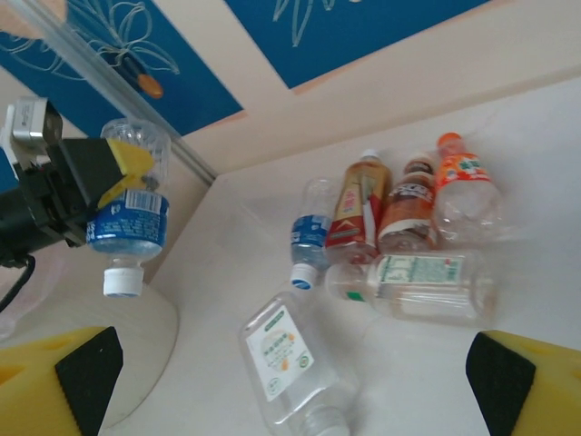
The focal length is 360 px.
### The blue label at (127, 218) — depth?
288 millimeters

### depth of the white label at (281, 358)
358 millimeters

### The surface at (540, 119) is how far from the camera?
412 millimeters

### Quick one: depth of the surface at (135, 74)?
753 millimeters

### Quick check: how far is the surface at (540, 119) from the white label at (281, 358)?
399 millimeters

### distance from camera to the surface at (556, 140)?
382 millimeters

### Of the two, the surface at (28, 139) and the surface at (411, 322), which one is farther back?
The surface at (411, 322)

